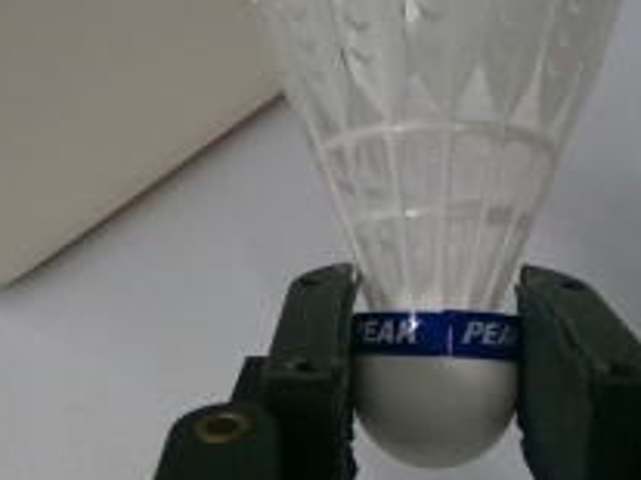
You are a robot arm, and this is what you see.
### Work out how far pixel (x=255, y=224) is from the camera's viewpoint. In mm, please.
223 mm

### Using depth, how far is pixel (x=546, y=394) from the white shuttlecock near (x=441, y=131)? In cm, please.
3.4 cm

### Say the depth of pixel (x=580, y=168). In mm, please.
186 mm

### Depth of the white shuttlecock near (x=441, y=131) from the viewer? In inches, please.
3.1 in

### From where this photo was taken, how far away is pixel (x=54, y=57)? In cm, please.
19.0 cm

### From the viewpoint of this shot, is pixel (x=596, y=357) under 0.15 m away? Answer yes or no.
Yes

